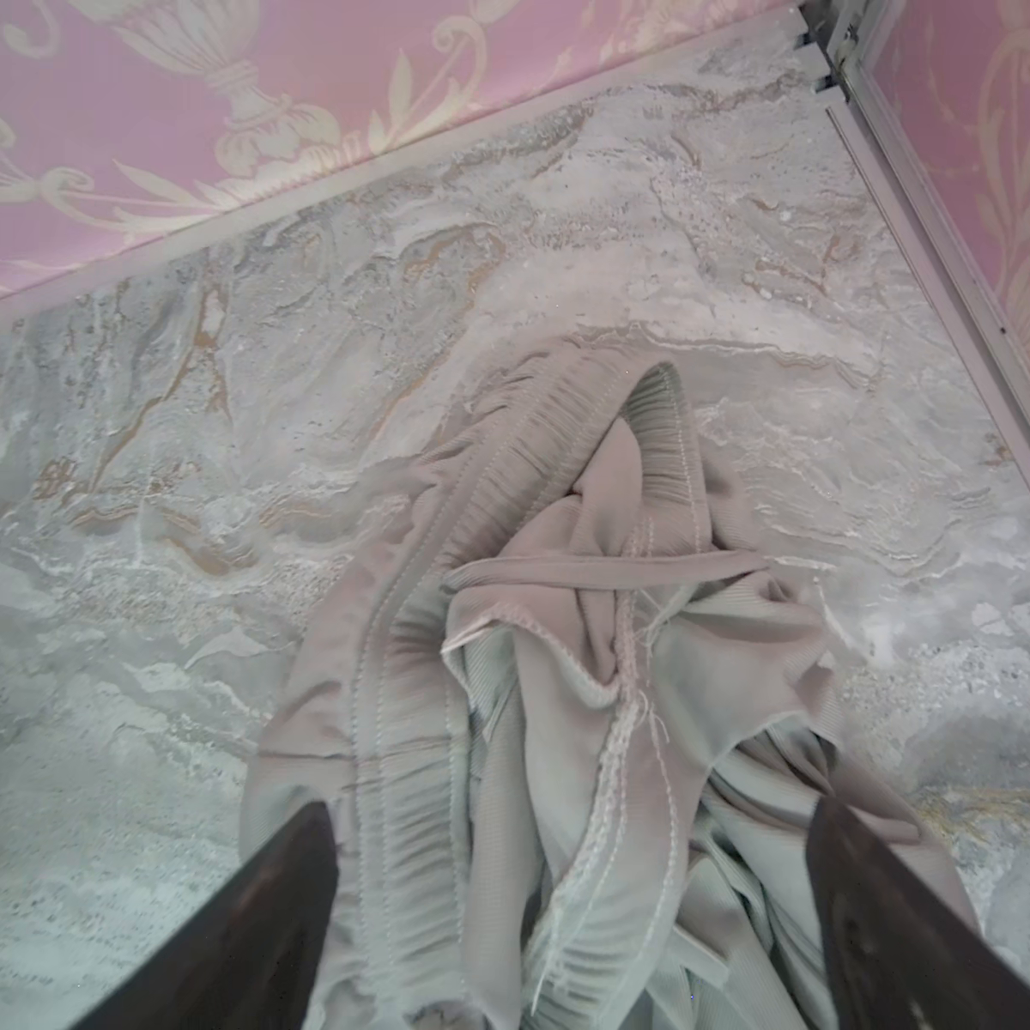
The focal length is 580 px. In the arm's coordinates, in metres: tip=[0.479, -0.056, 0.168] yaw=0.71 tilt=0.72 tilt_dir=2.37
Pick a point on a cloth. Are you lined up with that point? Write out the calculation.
Cloth: pixel (553, 724)
Spot straight below the gripper: (576, 764)
Gap right in the image ~ -0.006 m
Gap up in the image ~ 0.010 m
Image right, in the arm's axes = (cos(yaw), sin(yaw)) = (cos(0.71), sin(0.71)) = (0.758, 0.652)
Image up, in the arm's axes = (-sin(yaw), cos(yaw)) = (-0.652, 0.758)
Move = gap right * image right + gap up * image up = -0.006 * (0.758, 0.652) + 0.010 * (-0.652, 0.758) = (-0.011, 0.004) m
New position = tip + move = (0.479, -0.056) + (-0.011, 0.004) = (0.468, -0.052) m
Length of the move = sqrt((-0.011)**2 + 0.004**2) = 0.012 m
Lined up (within 0.02 m)? 0.012 < 0.02, so yes
